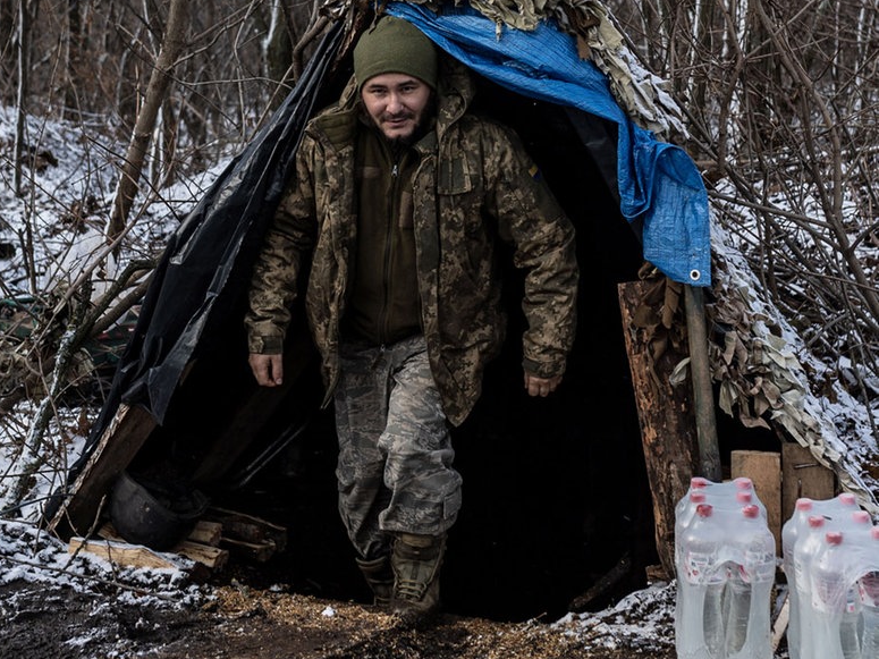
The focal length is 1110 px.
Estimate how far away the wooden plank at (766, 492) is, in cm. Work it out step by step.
Edge pixels: (776, 452), (777, 554)
Physical span ≈ 33.7 cm
Span in the image = √((777 − 776)² + (554 − 452)²) = 102 px
Depth = focal length × physical span / span in the image = 1110 × 33.7 / 102 = 366.7 cm
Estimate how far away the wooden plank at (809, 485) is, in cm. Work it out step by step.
Edge pixels: (785, 442), (785, 522)
Physical span ≈ 26.3 cm
Span in the image = 522 − 442 = 80 px
Depth = focal length × physical span / span in the image = 1110 × 26.3 / 80 = 364.9 cm
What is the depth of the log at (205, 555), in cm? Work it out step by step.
Edge pixels: (178, 546), (226, 562)
Physical span ≈ 20.5 cm
Span in the image = √((226 − 178)² + (562 − 546)²) = 51 px
Depth = focal length × physical span / span in the image = 1110 × 20.5 / 51 = 446.2 cm
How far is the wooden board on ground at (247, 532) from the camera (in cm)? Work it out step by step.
Edge pixels: (207, 517), (287, 536)
Physical span ≈ 35.7 cm
Span in the image = √((287 − 207)² + (536 − 517)²) = 82 px
Depth = focal length × physical span / span in the image = 1110 × 35.7 / 82 = 483.3 cm
